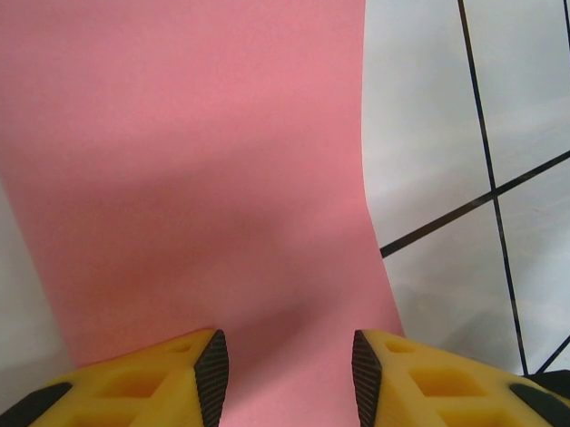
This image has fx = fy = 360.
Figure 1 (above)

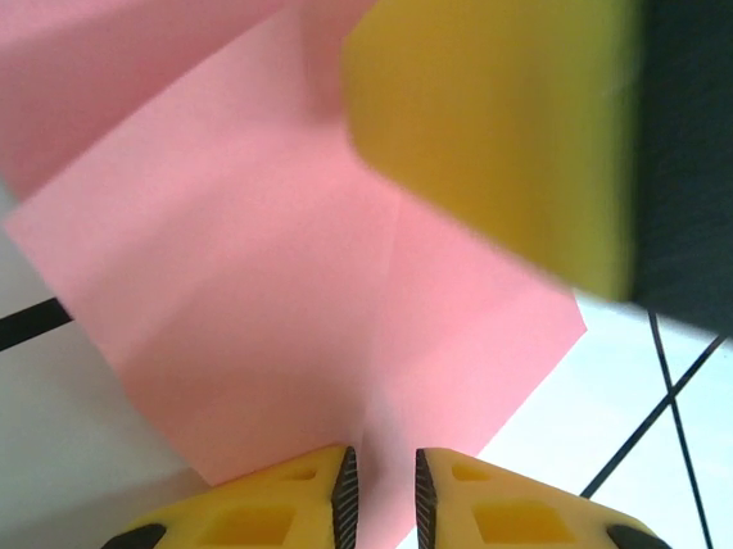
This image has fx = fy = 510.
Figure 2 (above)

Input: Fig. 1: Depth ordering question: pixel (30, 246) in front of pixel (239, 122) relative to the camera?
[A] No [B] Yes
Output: B
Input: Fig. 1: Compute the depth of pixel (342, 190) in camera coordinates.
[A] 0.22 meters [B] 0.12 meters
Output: B
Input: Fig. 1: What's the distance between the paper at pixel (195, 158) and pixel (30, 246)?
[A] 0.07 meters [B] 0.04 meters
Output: B
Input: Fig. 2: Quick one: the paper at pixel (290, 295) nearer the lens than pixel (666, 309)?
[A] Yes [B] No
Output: B
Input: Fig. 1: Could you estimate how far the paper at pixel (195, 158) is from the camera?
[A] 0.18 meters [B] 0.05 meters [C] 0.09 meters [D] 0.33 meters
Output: C
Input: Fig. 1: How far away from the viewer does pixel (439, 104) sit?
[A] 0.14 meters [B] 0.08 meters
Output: A
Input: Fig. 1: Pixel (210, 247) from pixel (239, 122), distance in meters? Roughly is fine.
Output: 0.03 meters.
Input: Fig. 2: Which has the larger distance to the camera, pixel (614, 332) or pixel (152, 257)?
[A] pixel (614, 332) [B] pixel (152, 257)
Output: A
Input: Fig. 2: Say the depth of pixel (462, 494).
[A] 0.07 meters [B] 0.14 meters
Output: A
